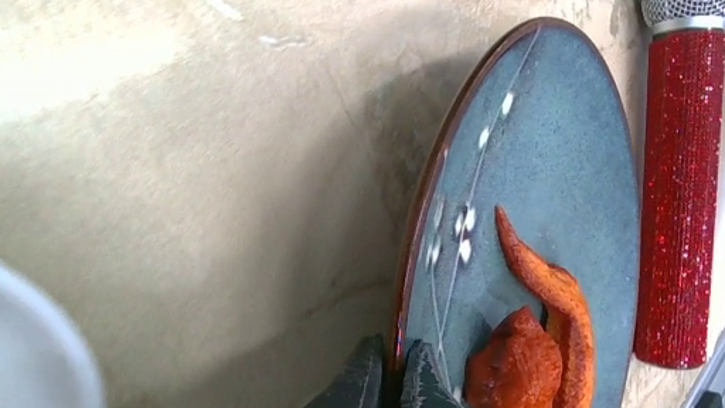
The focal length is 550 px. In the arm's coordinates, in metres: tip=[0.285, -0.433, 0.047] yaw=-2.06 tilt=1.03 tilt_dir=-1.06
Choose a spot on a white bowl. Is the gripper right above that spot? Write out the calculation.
White bowl: pixel (37, 387)
Where the gripper would land: (321, 334)
Offset right in the image ≈ -0.076 m
Offset up in the image ≈ -0.002 m
Image right, in the arm's axes = (cos(yaw), sin(yaw)) = (cos(-2.06), sin(-2.06)) = (-0.470, -0.883)
Image up, in the arm's axes = (-sin(yaw), cos(yaw)) = (0.883, -0.470)
Move = offset right · image right + offset up · image up = -0.076 · (-0.470, -0.883) + (-0.002) · (0.883, -0.470) = (0.034, 0.068) m
Goal = tip + move = (0.285, -0.433) + (0.034, 0.068) = (0.319, -0.365) m
Distance to move = √(0.034² + 0.068²) = 0.076 m
Lined up (within 0.02 m)? 0.076 ≥ 0.02, so no
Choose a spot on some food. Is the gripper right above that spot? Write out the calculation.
Food: pixel (516, 373)
Where the gripper would land: (321, 334)
Offset right in the image ≈ 0.049 m
Offset up in the image ≈ -0.013 m
Image right, in the arm's axes = (cos(yaw), sin(yaw)) = (cos(-2.06), sin(-2.06)) = (-0.470, -0.883)
Image up, in the arm's axes = (-sin(yaw), cos(yaw)) = (0.883, -0.470)
Move = offset right · image right + offset up · image up = 0.049 · (-0.470, -0.883) + (-0.013) · (0.883, -0.470) = (-0.035, -0.037) m
Goal = tip + move = (0.285, -0.433) + (-0.035, -0.037) = (0.250, -0.470) m
Distance to move = √((-0.035)² + (-0.037)²) = 0.051 m
Lined up (within 0.02 m)? 0.051 ≥ 0.02, so no
